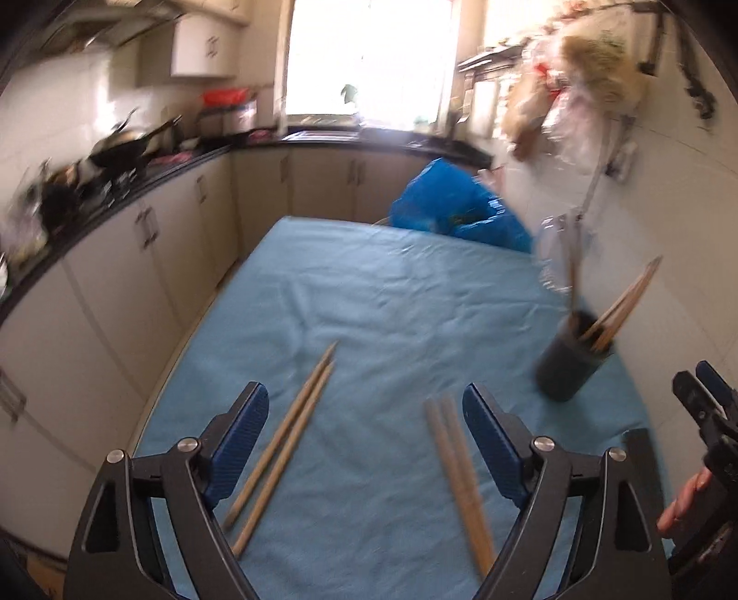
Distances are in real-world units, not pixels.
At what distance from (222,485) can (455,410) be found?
0.268 metres

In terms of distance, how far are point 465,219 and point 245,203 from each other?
1.266m

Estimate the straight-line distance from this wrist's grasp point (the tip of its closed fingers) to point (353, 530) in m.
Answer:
0.158

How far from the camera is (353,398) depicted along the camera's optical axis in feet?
0.947

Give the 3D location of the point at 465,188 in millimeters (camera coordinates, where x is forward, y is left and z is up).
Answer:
(793, -309, 378)

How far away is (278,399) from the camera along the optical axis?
0.898ft

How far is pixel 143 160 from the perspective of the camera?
0.864m

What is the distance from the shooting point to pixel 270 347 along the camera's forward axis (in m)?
0.326

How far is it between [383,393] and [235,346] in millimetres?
184

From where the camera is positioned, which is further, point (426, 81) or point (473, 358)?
point (426, 81)

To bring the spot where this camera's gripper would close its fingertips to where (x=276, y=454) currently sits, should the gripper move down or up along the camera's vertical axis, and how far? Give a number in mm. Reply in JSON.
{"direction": "down", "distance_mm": 99}

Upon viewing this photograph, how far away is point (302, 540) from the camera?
0.169 meters

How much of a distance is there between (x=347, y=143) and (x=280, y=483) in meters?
1.459

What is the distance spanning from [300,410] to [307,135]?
168.4 centimetres

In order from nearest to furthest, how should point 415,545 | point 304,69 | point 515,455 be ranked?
point 515,455 → point 415,545 → point 304,69

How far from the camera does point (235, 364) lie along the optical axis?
11.76 inches

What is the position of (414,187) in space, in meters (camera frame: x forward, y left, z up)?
(0.752, -0.138, 0.350)

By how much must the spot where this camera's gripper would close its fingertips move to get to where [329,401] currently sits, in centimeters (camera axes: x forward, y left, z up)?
(15.1, 3.9, -6.0)

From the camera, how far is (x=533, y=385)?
1.045 feet

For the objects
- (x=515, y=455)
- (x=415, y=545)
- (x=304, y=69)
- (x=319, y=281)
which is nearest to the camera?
(x=515, y=455)

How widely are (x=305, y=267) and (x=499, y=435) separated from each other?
1.403 feet

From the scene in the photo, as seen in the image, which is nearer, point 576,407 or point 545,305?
point 576,407

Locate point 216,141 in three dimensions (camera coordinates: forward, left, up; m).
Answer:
(1.217, 0.840, 0.942)

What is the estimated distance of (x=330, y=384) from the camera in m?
0.297

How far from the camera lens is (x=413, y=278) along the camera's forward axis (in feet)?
1.542

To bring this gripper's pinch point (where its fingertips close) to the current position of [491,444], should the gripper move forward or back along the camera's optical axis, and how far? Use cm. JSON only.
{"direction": "back", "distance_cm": 5.3}

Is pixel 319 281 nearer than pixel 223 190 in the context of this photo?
Yes
